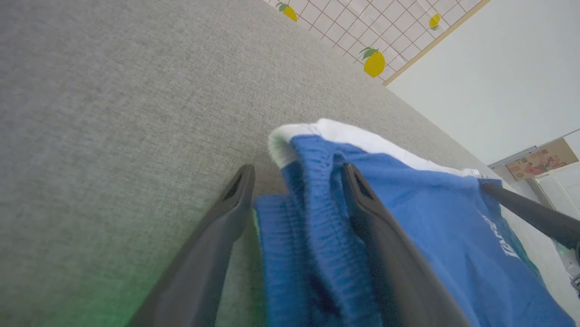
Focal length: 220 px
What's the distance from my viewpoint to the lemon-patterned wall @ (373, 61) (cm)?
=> 75.6
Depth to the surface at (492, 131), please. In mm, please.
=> 1178
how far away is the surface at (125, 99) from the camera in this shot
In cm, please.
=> 9.4
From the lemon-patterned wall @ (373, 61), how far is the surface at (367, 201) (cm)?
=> 79.8
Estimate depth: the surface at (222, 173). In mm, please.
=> 101
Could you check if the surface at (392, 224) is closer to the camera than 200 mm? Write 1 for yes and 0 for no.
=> 1
